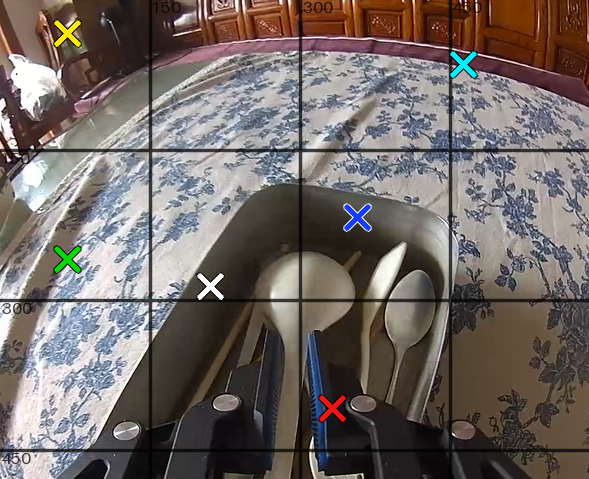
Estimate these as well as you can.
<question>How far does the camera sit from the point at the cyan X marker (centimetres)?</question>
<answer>73.8 centimetres</answer>
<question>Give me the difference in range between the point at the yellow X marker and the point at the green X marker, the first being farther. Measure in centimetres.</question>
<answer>87.0 centimetres</answer>
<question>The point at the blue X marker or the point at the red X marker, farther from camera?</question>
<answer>the point at the blue X marker</answer>
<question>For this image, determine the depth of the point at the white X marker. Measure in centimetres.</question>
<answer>16.9 centimetres</answer>
